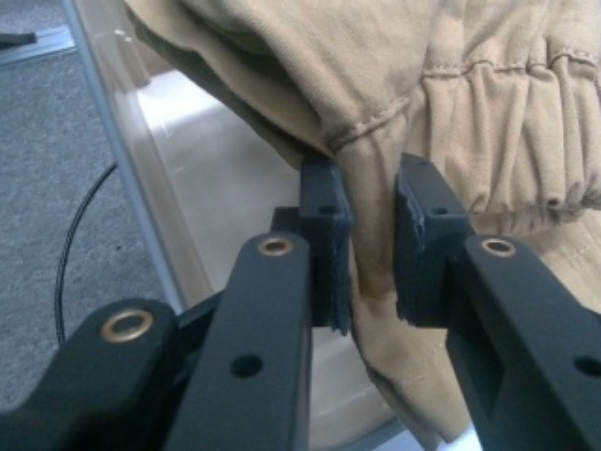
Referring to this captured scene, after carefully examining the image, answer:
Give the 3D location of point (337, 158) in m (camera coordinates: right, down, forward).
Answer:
(0.010, -0.017, 0.106)

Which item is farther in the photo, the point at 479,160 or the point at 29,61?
the point at 29,61

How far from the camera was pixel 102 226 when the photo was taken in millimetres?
1005

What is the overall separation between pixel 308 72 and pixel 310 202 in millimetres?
32

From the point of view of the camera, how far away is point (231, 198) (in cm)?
24.3

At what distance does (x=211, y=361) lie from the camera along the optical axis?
54 mm

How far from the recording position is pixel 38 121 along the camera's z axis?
3.674ft

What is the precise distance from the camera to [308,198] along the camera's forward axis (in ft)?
0.302

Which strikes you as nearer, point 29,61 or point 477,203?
point 477,203

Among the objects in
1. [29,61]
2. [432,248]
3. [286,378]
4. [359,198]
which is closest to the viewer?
[286,378]

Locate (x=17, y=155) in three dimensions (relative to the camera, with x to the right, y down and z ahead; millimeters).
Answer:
(-707, -178, 1078)

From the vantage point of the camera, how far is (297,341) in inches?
2.23

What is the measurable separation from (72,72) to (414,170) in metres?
1.345

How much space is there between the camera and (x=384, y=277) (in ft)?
0.359

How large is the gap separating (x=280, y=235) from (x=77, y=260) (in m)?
1.025

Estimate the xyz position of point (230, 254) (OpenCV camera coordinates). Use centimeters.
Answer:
(-3.8, 1.6, 23.1)

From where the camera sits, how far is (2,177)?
1.051 metres

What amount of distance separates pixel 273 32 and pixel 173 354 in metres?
0.074

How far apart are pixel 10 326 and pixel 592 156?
1082mm

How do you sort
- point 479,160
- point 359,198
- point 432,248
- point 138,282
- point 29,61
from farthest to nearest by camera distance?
point 29,61
point 138,282
point 479,160
point 359,198
point 432,248

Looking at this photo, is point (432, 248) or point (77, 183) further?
point (77, 183)

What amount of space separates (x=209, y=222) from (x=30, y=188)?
100.8 cm

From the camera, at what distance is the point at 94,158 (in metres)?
1.082
